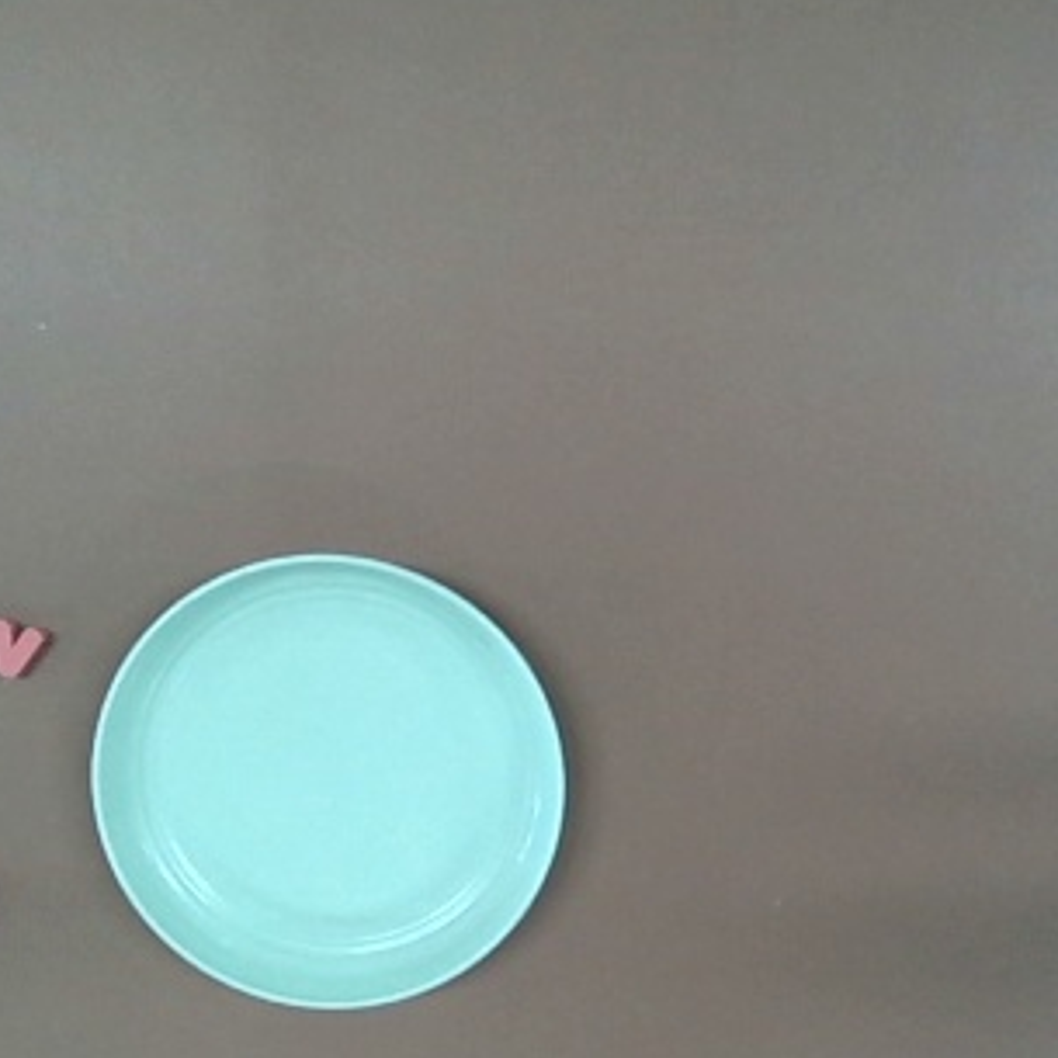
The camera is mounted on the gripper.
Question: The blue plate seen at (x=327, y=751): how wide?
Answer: 19.8 cm wide.

